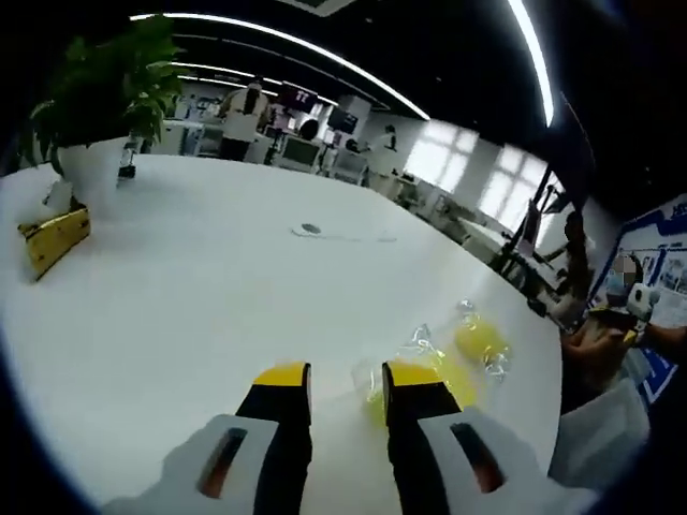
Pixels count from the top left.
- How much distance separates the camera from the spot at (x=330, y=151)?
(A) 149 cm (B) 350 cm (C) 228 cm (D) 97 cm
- B
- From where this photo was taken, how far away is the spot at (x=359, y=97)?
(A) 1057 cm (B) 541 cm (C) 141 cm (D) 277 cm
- B
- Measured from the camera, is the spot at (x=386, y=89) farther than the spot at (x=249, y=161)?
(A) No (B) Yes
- B
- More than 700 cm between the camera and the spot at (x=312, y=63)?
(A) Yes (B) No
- B
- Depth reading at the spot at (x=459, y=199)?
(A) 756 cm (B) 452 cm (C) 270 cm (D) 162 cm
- B
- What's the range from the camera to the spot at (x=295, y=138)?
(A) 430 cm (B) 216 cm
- B
